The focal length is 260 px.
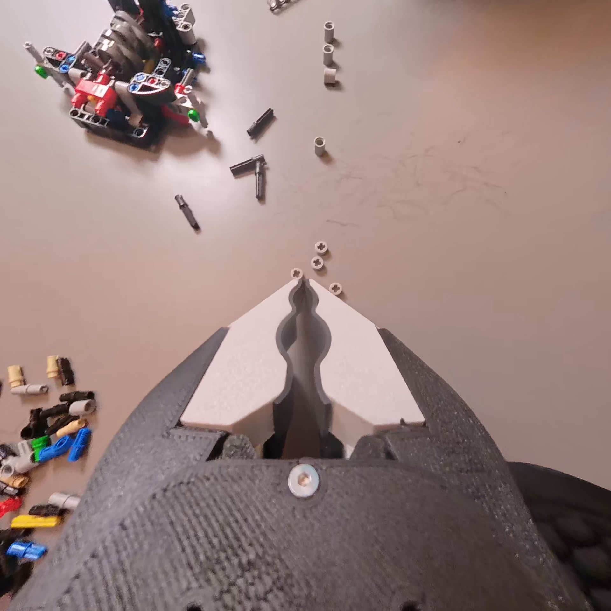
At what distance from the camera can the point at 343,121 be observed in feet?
0.574

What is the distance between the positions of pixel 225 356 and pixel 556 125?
0.818ft

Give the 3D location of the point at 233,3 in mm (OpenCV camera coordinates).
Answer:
(-55, -229, 195)

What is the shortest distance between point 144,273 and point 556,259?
0.252 m

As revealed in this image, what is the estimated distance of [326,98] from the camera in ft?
0.586

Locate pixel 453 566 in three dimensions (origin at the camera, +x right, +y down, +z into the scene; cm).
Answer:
(2.3, 4.1, 4.0)

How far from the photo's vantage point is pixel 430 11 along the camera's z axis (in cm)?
18.8

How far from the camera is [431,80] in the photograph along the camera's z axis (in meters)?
0.178

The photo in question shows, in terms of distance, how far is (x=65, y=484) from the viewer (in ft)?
0.459

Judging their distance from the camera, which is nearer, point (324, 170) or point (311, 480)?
point (311, 480)

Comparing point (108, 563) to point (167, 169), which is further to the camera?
point (167, 169)

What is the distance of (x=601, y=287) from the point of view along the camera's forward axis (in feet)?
0.490

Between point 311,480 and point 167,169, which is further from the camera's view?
point 167,169

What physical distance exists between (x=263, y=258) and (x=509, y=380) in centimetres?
15.8

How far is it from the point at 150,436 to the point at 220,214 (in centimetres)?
14.0

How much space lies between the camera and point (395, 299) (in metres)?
0.153

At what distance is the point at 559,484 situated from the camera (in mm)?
121

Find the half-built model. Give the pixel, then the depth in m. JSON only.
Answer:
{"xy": [125, 82], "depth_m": 0.162}
